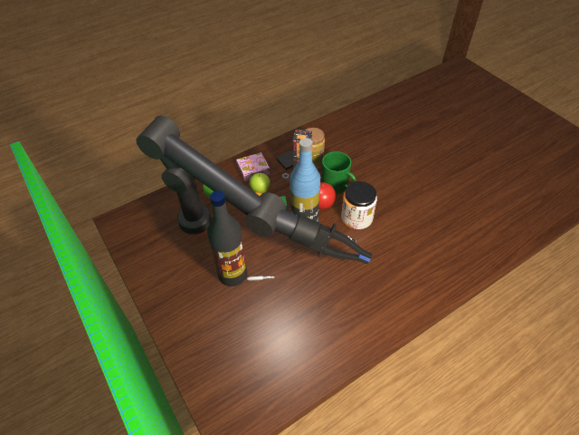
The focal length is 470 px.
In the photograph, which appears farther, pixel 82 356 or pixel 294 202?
pixel 82 356

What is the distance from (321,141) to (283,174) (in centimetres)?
15.2

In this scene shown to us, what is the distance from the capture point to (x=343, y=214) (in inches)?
50.35

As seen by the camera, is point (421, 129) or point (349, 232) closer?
point (349, 232)

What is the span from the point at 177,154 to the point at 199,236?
29.3cm

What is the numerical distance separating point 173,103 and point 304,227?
1896 millimetres

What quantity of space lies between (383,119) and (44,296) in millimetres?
1499

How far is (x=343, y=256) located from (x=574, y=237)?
4.838ft

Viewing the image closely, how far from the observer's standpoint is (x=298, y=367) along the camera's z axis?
1.046m

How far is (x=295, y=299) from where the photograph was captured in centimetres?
115.4

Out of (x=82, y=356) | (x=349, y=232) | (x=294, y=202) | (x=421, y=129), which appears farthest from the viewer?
(x=82, y=356)

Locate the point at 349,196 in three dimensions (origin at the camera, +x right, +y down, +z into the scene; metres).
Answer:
(0.158, -0.056, 1.222)

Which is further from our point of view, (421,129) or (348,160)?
(421,129)

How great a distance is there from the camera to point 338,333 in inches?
43.19

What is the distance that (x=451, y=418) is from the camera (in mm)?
1579

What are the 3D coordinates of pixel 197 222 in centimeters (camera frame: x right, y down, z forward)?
(-25.0, 1.4, 126.7)

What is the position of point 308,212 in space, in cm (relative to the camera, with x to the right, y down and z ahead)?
(4.8, -1.3, 120.8)

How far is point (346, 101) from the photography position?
2669 mm

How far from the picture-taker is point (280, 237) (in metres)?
1.274

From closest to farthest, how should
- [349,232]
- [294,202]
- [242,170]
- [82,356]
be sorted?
[294,202] < [349,232] < [242,170] < [82,356]

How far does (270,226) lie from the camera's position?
40.66 inches

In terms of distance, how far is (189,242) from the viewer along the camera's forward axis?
4.162ft

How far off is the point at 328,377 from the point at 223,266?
0.348 metres
